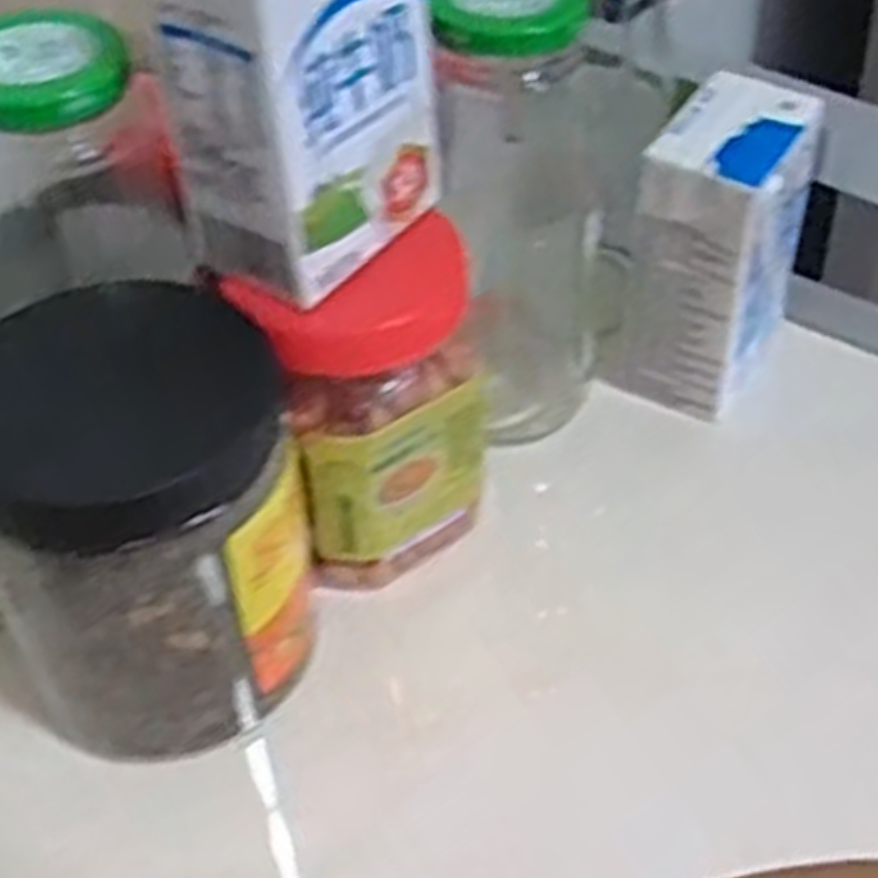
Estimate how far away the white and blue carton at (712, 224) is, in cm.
48.6
